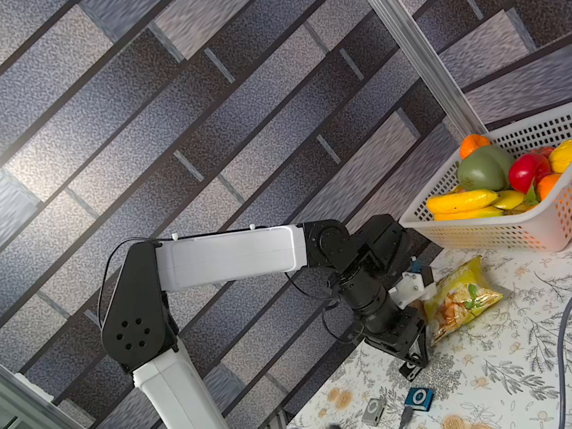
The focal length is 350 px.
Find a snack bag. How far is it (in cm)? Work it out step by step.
Pixel: (467, 295)
Edges: (443, 280), (469, 321)
Span in pixels = √((469 - 443)² + (321 - 280)²) = 49 px
Physical span ≈ 7.7 cm
Distance = focal length · physical span / span in pixels = 350 · 7.7 / 49 = 55.0 cm
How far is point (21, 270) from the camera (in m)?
0.648
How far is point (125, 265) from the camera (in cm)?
37.6
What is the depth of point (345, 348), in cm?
81.7
